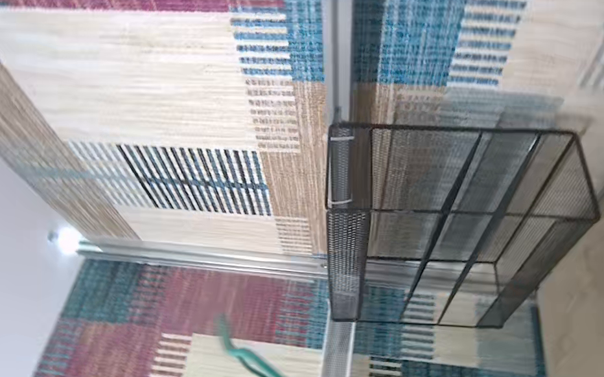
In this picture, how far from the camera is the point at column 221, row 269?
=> Somewhere near 93.1 cm.
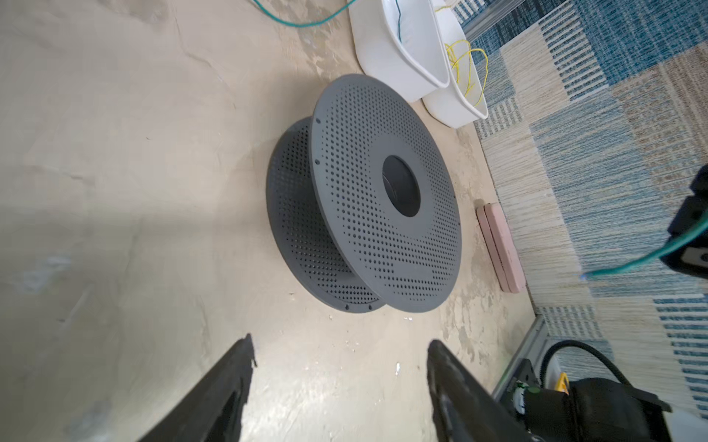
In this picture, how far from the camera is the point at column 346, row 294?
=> Somewhere near 22.6 cm.
